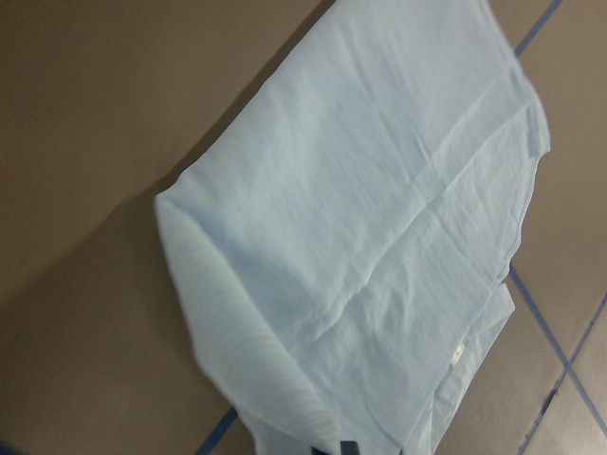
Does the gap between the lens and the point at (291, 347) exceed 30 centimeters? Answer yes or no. Yes.
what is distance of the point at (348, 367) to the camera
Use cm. 40 centimeters.
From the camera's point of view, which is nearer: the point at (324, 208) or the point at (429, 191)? The point at (324, 208).
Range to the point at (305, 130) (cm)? 35 centimeters.
